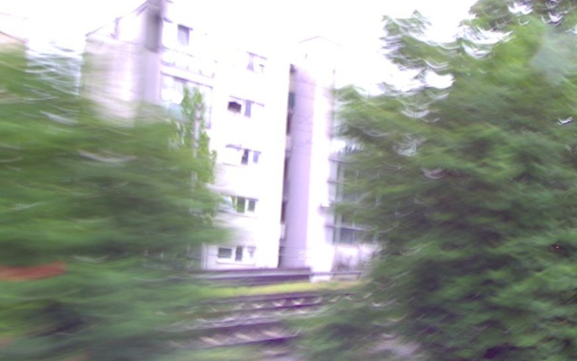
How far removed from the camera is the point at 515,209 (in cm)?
491

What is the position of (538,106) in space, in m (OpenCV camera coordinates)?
(1.94, -0.54, 5.20)

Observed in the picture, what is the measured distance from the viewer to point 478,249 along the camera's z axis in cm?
501

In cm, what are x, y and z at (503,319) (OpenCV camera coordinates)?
(171, 106, 517)

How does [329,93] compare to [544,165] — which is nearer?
[544,165]

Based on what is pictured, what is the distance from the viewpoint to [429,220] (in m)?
5.34

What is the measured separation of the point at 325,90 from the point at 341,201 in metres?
1.24

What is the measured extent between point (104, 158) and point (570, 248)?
394 cm

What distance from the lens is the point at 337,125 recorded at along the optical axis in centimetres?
530

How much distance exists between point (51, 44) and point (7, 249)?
3.32ft

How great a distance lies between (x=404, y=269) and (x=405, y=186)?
63cm

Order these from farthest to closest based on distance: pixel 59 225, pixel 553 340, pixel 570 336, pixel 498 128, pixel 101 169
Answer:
pixel 553 340 → pixel 570 336 → pixel 498 128 → pixel 101 169 → pixel 59 225

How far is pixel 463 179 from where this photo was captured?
5335 millimetres

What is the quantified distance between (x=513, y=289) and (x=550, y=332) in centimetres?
74

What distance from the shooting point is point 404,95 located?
5.01 meters

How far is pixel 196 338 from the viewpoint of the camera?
32.6ft

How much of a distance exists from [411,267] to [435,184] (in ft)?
2.37

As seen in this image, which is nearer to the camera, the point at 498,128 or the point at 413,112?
the point at 498,128

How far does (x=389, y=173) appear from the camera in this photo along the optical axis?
510cm

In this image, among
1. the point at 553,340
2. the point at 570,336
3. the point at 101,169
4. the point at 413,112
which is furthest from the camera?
the point at 553,340

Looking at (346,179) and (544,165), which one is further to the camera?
(346,179)

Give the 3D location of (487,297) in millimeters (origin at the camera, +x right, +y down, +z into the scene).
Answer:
(1547, 871, 5074)

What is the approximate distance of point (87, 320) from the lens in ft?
33.6
